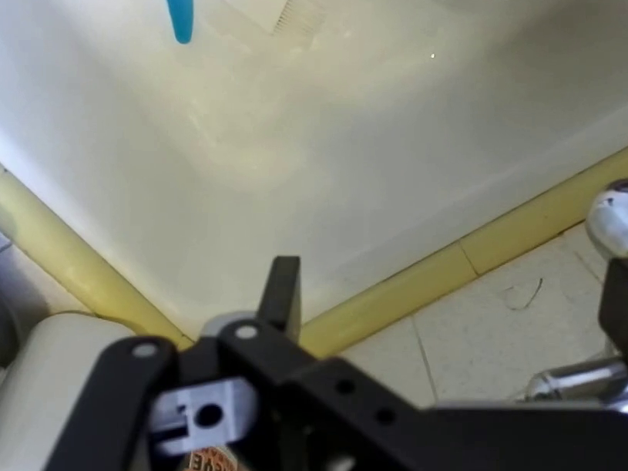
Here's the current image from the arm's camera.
the spot at x=367, y=275 camera range:
15.2 in
the spot at x=40, y=439 camera range:
10.9 in
the spot at x=426, y=442 depth value:
3.0 in
range to the spot at x=77, y=30:
16.4 in
distance camera to the spot at x=427, y=364:
13.2 in
measured depth of the spot at x=468, y=75:
17.3 in
distance the spot at x=427, y=364 to the spot at x=468, y=75:
9.2 in
the spot at x=51, y=287 depth from viewpoint:
13.7 in
